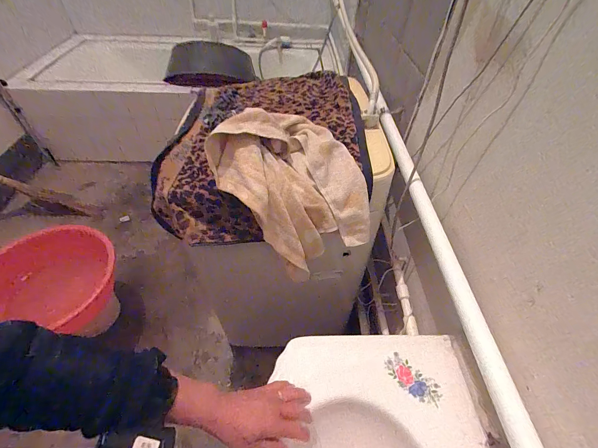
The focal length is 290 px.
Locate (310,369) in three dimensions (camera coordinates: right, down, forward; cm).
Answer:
(1.9, 24.6, 49.7)

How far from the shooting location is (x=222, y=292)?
1.317 m

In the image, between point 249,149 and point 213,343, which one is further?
point 213,343

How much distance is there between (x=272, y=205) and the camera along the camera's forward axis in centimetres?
52.0

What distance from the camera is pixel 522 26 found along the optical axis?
40.6 cm

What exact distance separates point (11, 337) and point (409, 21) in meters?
1.102

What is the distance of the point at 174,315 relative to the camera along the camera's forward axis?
1.298 meters

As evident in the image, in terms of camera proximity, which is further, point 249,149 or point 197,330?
point 197,330

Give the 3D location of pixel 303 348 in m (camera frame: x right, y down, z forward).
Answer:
(0.008, 0.219, 0.518)

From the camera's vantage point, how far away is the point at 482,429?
0.439 meters

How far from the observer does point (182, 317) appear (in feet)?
4.169

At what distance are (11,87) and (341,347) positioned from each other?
81.55 inches

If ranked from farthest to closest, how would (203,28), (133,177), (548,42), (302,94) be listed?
1. (203,28)
2. (133,177)
3. (302,94)
4. (548,42)

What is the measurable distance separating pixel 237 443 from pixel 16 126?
2079 millimetres

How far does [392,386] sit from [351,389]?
0.067m

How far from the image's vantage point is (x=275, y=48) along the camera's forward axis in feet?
6.735

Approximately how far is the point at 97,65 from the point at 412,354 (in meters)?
2.226

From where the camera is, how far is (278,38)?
1.950 metres

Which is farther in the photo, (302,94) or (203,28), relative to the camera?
(203,28)

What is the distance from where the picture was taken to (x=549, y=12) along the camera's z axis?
1.191ft

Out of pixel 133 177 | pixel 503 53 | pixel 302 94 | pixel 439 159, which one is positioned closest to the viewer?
pixel 503 53

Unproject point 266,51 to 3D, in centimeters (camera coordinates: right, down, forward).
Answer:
(-23.6, -125.0, 212.2)

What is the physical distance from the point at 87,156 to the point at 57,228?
2.756 ft
